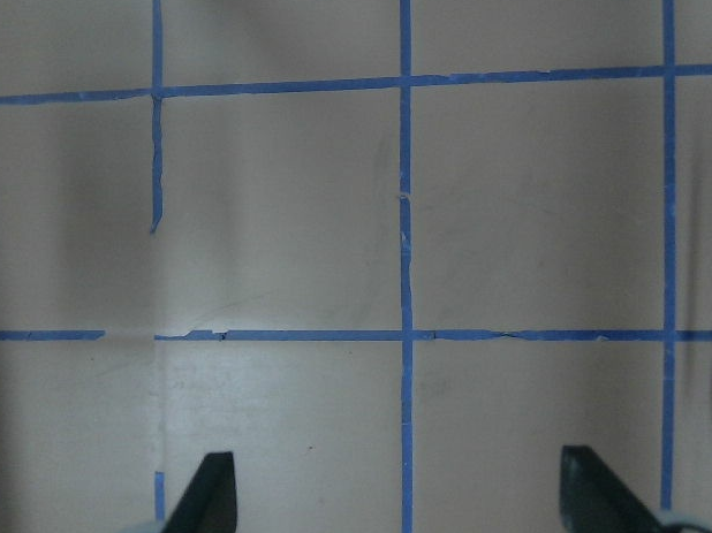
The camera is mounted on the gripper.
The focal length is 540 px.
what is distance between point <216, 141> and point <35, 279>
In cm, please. Best guess: 23.3 cm.
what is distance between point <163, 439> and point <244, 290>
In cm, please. Best guess: 17.1 cm.
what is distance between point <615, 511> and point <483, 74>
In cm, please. Best guess: 45.2 cm.
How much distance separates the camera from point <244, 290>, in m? I'd estimate 0.523 m.
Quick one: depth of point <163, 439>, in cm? Its depth is about 53.4 cm.
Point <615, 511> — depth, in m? 0.114 m, roughly.
